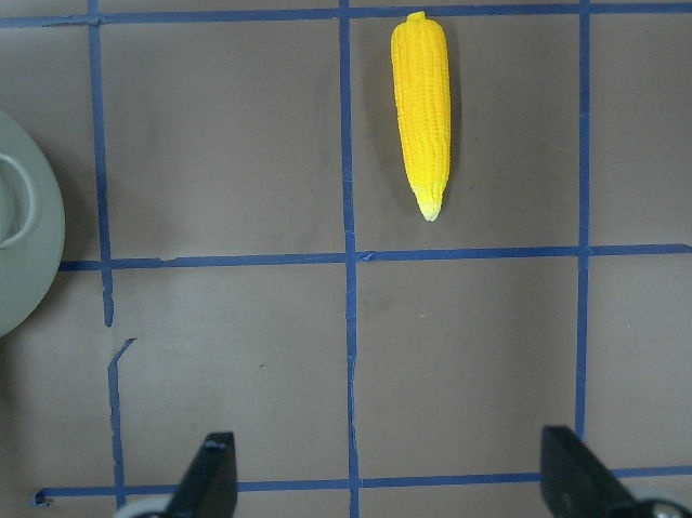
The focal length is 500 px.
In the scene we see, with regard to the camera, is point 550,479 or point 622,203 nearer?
point 550,479

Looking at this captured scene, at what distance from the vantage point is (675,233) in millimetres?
506

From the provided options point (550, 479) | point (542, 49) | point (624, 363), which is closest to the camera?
point (550, 479)

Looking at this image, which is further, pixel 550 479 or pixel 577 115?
pixel 577 115

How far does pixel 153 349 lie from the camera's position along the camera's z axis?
51.0 centimetres

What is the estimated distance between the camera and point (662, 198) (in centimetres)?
50.3

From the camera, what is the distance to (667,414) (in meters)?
0.53

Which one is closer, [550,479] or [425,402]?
[550,479]

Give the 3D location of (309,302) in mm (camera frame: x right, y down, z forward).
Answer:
(-37, 44, 508)

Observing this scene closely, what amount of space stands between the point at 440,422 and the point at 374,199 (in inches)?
9.48

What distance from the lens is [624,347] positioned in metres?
0.52

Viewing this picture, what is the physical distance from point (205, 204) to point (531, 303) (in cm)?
34.2

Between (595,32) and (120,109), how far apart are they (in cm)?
46.6

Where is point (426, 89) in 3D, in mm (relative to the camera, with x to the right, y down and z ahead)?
(71, -152, 448)

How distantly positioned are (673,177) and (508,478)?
0.35 m

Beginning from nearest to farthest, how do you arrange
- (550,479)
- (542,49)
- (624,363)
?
(550,479) < (542,49) < (624,363)

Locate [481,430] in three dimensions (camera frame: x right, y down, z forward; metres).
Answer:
(0.141, 0.180, 0.524)

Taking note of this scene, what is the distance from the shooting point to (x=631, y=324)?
1.692 feet

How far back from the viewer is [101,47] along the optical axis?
480 mm

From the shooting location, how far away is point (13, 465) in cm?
51.9

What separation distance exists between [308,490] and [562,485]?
0.45 m

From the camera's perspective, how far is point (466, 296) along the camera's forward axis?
1.674 ft

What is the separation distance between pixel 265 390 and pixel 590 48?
0.47 m
